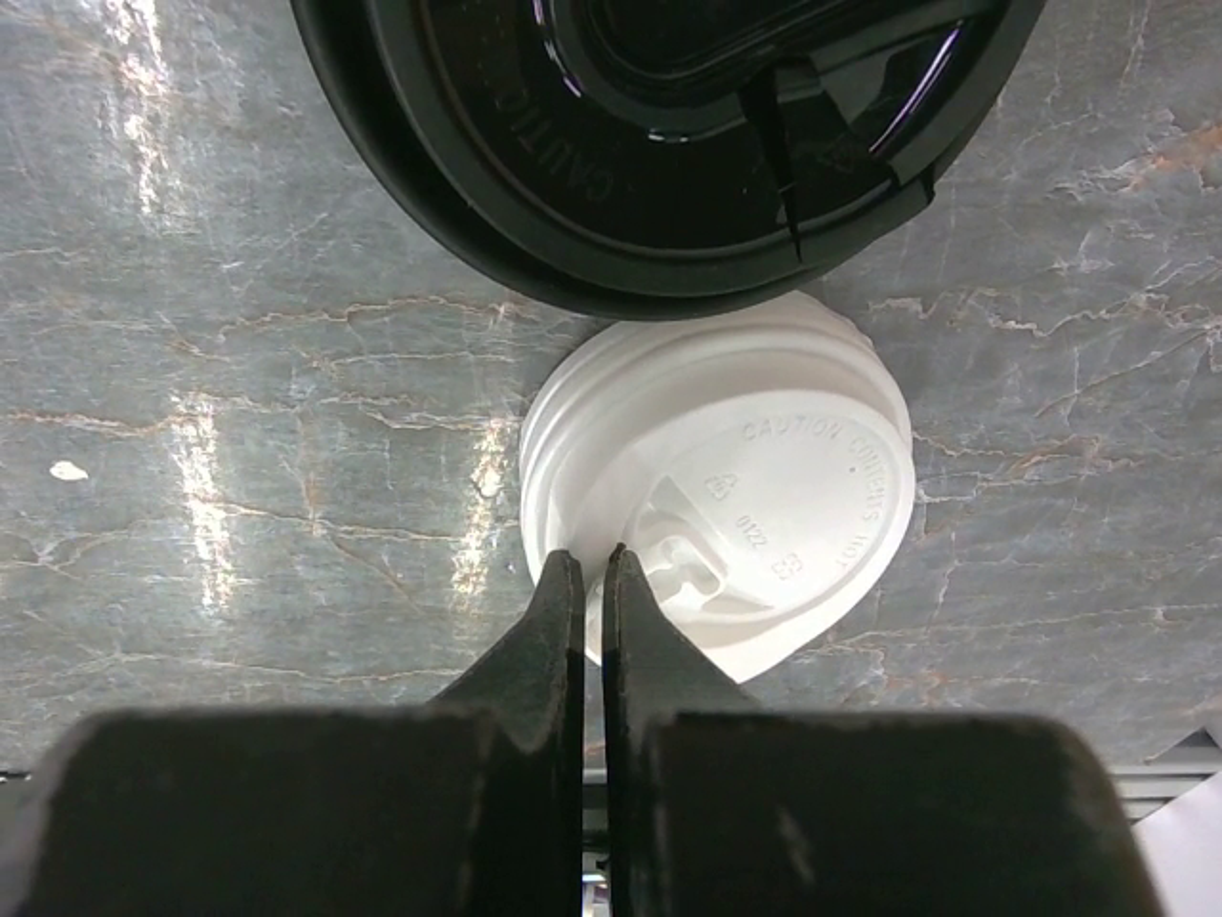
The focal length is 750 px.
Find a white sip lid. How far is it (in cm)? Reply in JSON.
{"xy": [736, 447], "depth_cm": 13.8}
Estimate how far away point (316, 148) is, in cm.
13.1
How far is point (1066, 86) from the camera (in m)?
0.140
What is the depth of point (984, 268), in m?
0.165
